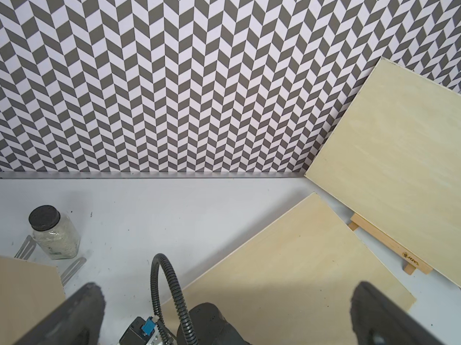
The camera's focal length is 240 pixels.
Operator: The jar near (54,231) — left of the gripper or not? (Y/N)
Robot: Y
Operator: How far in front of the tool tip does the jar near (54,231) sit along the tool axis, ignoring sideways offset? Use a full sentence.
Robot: Depth-wise, along the approach, the jar near (54,231) lies in front of the fingers by 0.287 m.
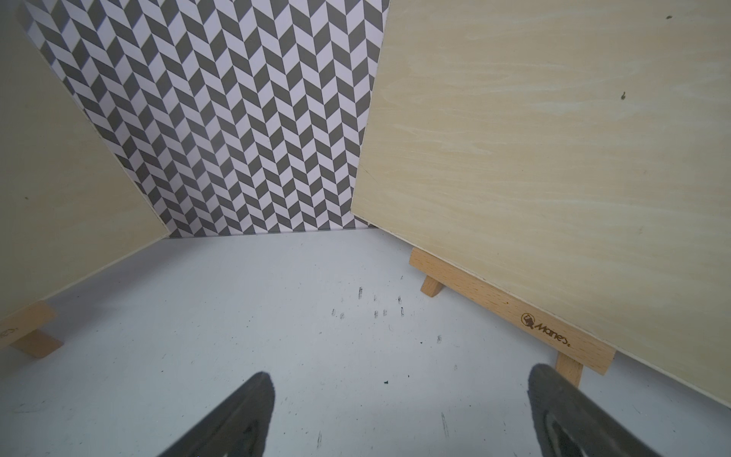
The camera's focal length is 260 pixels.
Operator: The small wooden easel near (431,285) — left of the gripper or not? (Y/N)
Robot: N
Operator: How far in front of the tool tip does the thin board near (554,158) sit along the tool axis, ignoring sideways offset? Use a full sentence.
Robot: Depth-wise, along the approach, the thin board near (554,158) lies in front of the fingers by 0.150 m.
